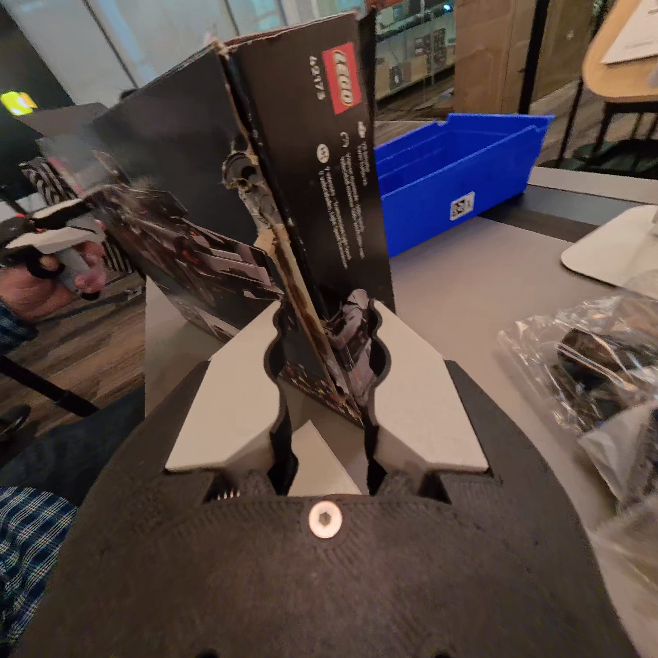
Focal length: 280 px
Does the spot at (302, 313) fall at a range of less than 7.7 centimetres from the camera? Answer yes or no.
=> no
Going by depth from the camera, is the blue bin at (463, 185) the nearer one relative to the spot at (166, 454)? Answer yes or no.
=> no
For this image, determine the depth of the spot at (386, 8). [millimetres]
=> roughly 3836 millimetres
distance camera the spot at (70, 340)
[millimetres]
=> roughly 2091 millimetres
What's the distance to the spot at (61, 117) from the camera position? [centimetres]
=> roughly 67.8 centimetres
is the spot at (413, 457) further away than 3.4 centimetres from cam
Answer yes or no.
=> yes
